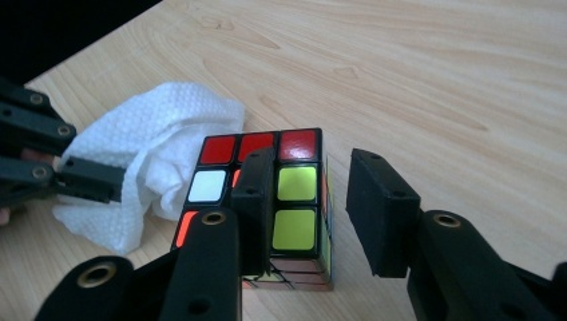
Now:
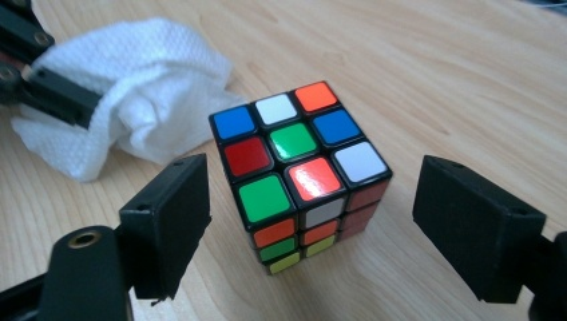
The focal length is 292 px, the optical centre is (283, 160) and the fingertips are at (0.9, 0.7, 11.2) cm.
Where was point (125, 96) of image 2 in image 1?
[144, 164]
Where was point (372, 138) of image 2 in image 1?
[404, 151]
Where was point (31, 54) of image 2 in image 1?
[58, 146]
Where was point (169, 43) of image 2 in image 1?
[179, 103]
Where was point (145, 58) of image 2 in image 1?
[160, 123]
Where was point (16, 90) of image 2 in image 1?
[51, 184]
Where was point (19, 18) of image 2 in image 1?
[41, 116]
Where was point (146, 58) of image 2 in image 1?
[161, 123]
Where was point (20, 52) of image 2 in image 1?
[48, 147]
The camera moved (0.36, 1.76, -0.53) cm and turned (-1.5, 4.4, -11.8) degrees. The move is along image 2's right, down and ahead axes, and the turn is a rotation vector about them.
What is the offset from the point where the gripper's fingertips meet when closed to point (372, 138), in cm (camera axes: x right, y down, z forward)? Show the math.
Match in image 1: (404, 151)
Lens distortion: small
With the camera's turn undone = (404, 151) rotated by (1.5, -4.4, 11.8) degrees = (379, 166)
Parallax in y = 166 - 138 = 28 px
Pixels from centre = 166 - 160 = 6 px
Depth = (focal length * move down - pixels from centre * move ahead) / parallax = (292 * 1.76 - 6 * (-0.53)) / 28 = (513.92 - (-3.18)) / 28 = 517.1 / 28 = 18.5 cm
Right of the camera = (x - centre x) * depth / focal length = (372 - 283) * 18.5 / 292 = 5.6 cm
Down from the camera = (y - centre y) * depth / focal length = (138 - 160) * 18.5 / 292 = -1.4 cm
Offset = (right, down, depth) - fingertips = (5.6, -1.4, 18.5) - (0.9, 0.7, 11.2) = (4.7, -2.1, 7.3) cm
Would closing now pinch that exact spot? no
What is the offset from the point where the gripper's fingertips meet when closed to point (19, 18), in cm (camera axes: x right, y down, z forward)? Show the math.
Match in image 1: (41, 116)
Lens distortion: small
With the camera's turn undone = (41, 116) rotated by (1.5, -4.4, 11.8) degrees = (15, 50)
Parallax in y = 50 - 18 = 32 px
Pixels from centre = 50 - 160 = -110 px
Depth = (focal length * move down - pixels from centre * move ahead) / parallax = (292 * 1.76 - (-110) * (-0.53)) / 32 = (513.92 - 58.3) / 32 = 455.62 / 32 = 14.2 cm
Right of the camera = (x - centre x) * depth / focal length = (19 - 283) * 14.2 / 292 = -12.8 cm
Down from the camera = (y - centre y) * depth / focal length = (18 - 160) * 14.2 / 292 = -6.9 cm
Offset = (right, down, depth) - fingertips = (-12.8, -6.9, 14.2) - (0.9, 0.7, 11.2) = (-13.7, -7.6, 3.0) cm
Would closing now pinch that exact spot? no
